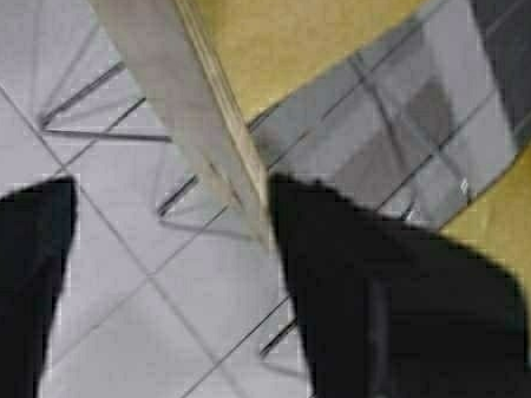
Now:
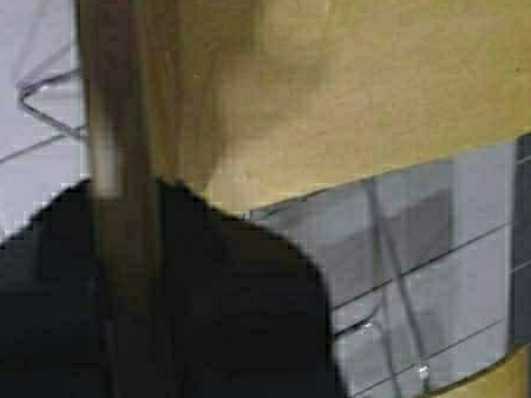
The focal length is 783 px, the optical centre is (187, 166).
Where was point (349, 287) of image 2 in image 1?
[381, 188]
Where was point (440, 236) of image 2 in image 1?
[441, 123]
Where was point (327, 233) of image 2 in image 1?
[347, 145]
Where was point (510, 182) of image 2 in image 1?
[485, 59]
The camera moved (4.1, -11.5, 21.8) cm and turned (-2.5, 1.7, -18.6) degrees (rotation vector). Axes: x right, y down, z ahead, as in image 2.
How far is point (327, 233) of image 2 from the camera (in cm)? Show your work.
In image 1: (347, 145)
Lens distortion: small
Corrected for the turn = (347, 145) rotated by (2.5, -1.7, 18.6) degrees = (327, 160)
Parallax in y = 160 − 233 = -73 px
Pixels from centre = 160 − 166 = -6 px
Depth = (focal length × move down − pixels from centre × move ahead) ÷ parallax = (783 × (-11.5) − (-6) × 21.8) ÷ (-73) = (-9004.5 − (-130.8)) ÷ (-73) = -8873.7 ÷ (-73) = 121.6 cm
